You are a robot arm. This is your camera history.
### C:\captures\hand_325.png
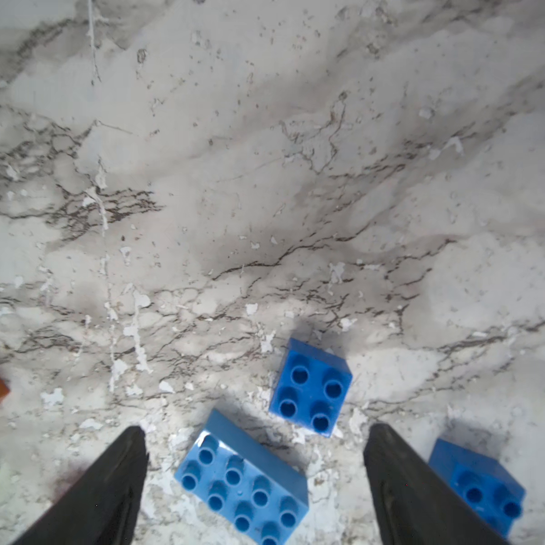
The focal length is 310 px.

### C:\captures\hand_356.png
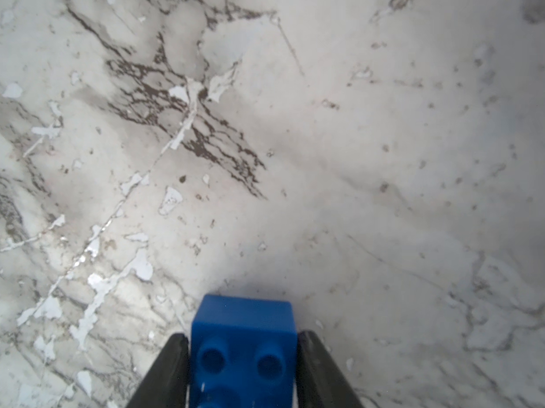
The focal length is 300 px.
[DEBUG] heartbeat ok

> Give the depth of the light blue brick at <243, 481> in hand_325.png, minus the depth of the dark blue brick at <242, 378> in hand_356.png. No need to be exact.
67 millimeters
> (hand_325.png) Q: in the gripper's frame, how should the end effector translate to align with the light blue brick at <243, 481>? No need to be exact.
4 millimeters left; 67 millimeters down
